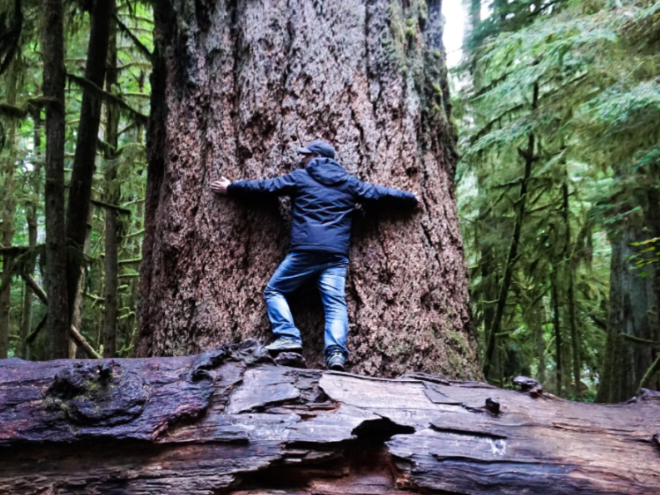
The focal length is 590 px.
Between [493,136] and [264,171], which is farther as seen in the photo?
[493,136]

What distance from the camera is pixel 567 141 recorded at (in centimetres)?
745

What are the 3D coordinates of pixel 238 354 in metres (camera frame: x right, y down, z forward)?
(-0.46, 0.54, 2.94)

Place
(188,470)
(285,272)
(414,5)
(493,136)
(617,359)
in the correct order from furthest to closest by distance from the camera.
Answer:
(617,359)
(493,136)
(414,5)
(285,272)
(188,470)

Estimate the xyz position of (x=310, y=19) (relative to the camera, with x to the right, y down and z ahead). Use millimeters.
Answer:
(-155, -1720, 4497)

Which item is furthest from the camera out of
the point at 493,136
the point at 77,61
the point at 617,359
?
the point at 77,61

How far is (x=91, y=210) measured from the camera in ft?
42.0

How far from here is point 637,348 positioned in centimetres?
908

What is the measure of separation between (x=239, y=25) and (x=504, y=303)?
20.5 ft

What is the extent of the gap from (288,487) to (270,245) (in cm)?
204

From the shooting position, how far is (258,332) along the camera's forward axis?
13.0ft

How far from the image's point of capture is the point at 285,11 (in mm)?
4523

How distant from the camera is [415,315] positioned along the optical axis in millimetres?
4027

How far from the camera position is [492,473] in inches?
95.2

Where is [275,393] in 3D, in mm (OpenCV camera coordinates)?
(-252, 669, 2668)

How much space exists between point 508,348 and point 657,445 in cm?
992

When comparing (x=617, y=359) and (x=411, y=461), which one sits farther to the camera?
(x=617, y=359)

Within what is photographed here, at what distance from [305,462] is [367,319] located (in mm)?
1634

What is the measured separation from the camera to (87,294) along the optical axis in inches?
473

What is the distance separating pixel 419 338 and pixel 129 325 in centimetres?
1048

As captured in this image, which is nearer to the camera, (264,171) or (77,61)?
(264,171)

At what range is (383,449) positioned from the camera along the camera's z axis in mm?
2557

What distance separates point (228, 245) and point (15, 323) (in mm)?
13765
